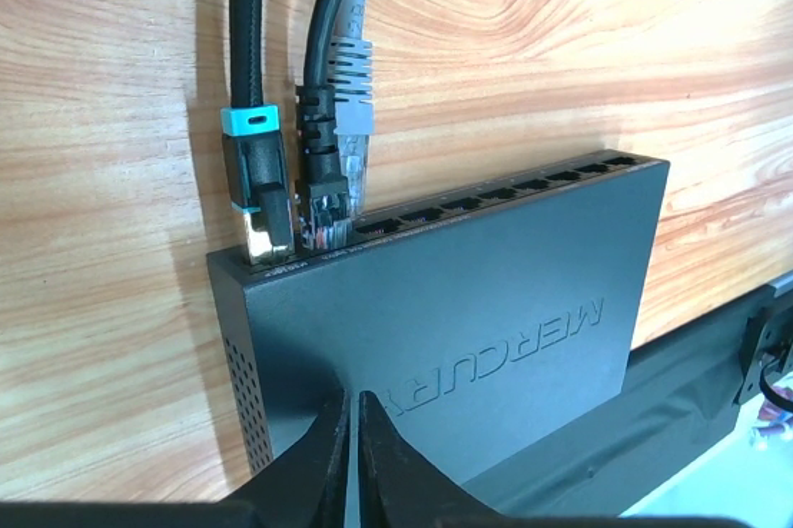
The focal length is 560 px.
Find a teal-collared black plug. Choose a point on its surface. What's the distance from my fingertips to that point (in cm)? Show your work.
Where the fingertips would meet: at (351, 405), depth ~ 14.9 cm
Teal-collared black plug: at (252, 139), depth ~ 11.8 cm
Ahead = object depth - fingertip depth = 11.8 - 14.9 = -3.1 cm
Right of the fingertips ~ -2.1 cm
Down from the fingertips ~ -6.1 cm
Total distance = sqrt(ahead**2 + right**2 + down**2) = sqrt((-3.1)**2 + (-2.1)**2 + (-6.1)**2) = 7.2 cm
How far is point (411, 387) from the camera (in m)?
0.164
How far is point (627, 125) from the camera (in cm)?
21.0
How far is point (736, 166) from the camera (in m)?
0.267
